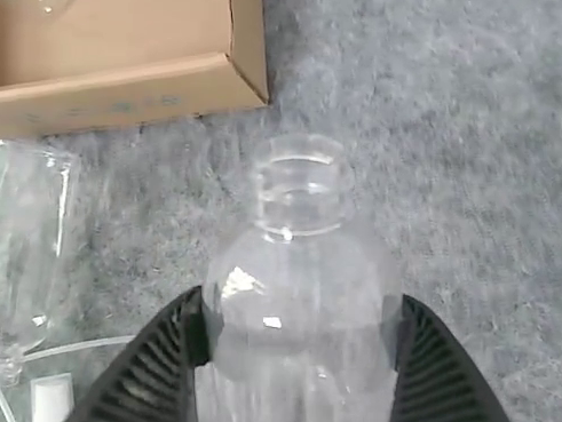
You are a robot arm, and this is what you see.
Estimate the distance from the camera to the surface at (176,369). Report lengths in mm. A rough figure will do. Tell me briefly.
Maybe 102 millimeters.
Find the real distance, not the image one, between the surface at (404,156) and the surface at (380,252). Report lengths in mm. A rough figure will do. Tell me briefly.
Best guess: 47 millimeters.
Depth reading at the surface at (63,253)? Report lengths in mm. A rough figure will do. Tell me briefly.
It's about 276 millimeters away.
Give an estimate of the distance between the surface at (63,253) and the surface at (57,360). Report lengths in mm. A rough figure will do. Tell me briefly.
Just about 54 millimeters.
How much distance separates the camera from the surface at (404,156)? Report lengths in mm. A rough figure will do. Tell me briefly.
About 239 millimeters.
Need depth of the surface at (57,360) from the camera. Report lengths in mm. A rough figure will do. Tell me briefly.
I'd say 266 millimeters.
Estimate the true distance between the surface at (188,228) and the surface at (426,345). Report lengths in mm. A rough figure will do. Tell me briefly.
Looks like 172 millimeters.
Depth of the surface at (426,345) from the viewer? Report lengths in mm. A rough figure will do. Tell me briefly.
108 millimeters from the camera.
